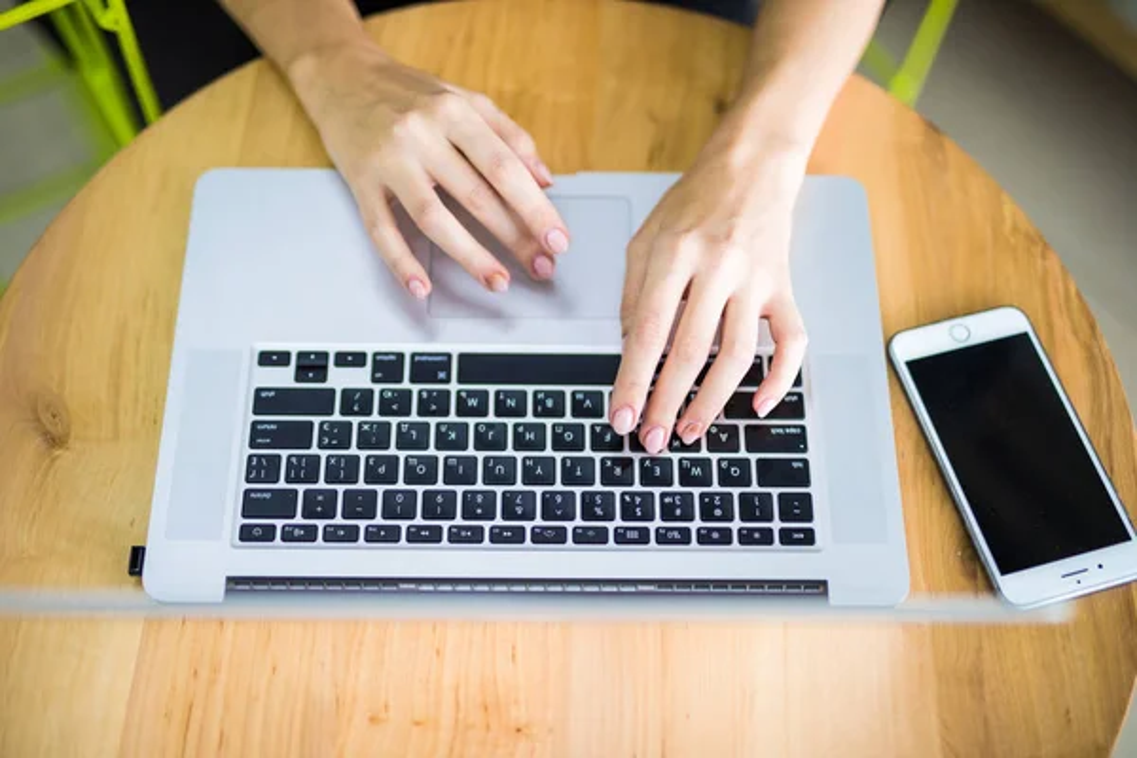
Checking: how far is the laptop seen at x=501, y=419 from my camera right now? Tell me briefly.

Maybe 66.8 centimeters.

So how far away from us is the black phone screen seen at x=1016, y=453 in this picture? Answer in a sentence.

Its depth is about 67.3 centimeters.

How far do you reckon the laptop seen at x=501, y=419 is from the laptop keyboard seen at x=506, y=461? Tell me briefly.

Roughly 2.2 centimeters.

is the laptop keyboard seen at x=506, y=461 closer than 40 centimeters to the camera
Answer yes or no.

No

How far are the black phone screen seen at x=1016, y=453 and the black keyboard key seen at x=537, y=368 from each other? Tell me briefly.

approx 24.4 centimeters

